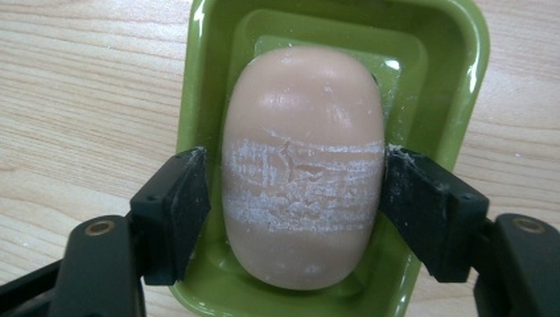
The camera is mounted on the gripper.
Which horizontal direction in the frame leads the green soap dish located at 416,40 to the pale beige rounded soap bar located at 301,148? left
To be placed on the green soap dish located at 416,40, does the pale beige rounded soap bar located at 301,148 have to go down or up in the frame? up
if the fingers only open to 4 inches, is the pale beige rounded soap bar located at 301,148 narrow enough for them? Yes
